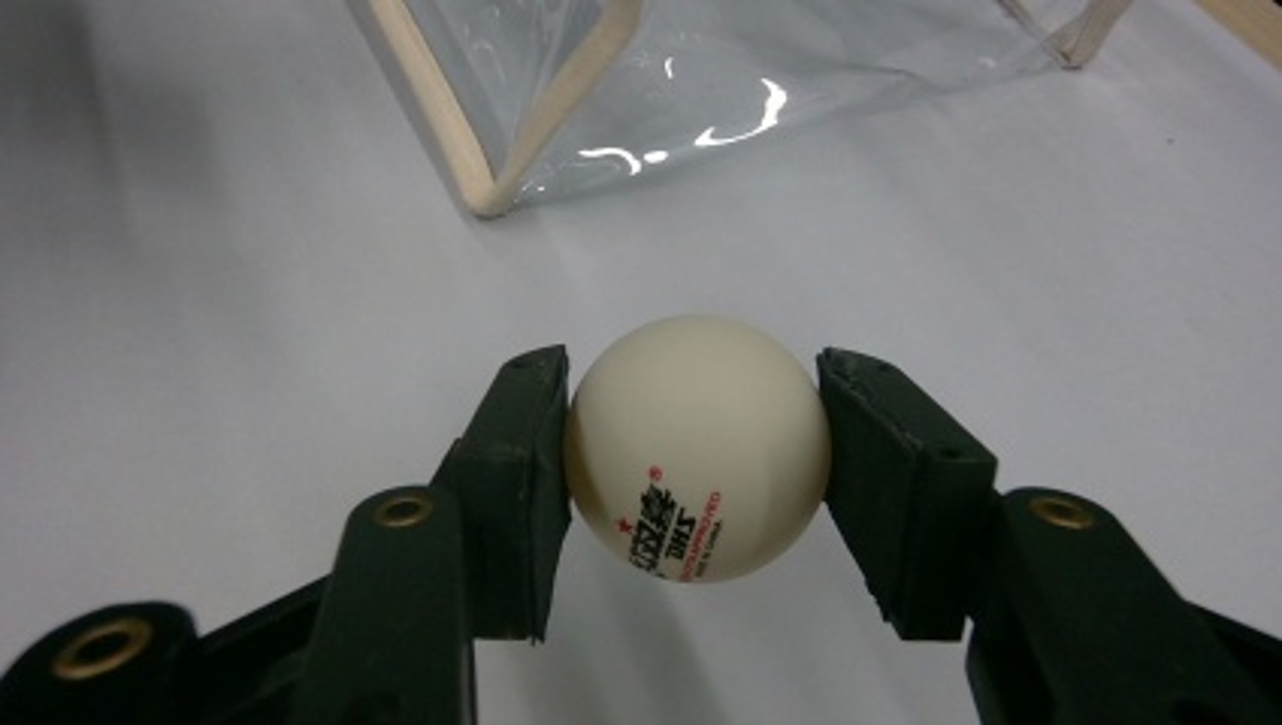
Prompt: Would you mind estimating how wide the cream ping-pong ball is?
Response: 3.2cm

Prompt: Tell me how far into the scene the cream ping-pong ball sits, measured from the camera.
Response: 7.0cm

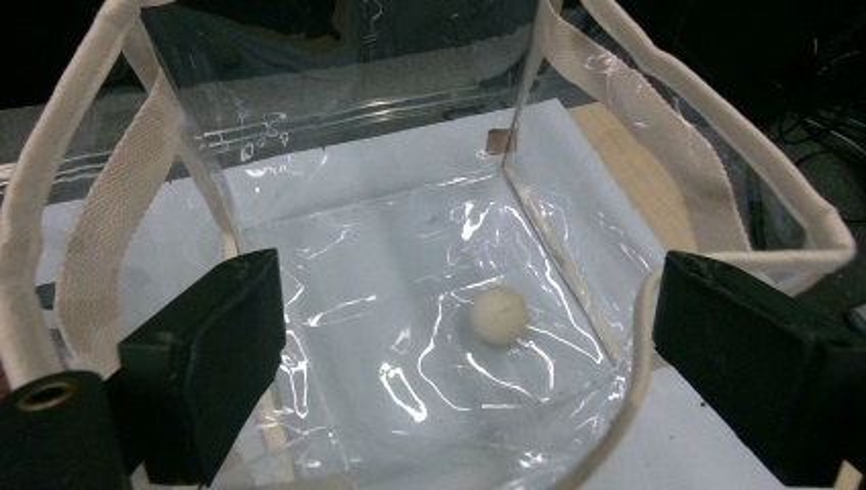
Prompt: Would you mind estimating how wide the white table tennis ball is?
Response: 4.2cm

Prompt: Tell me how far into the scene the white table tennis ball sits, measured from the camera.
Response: 32.5cm

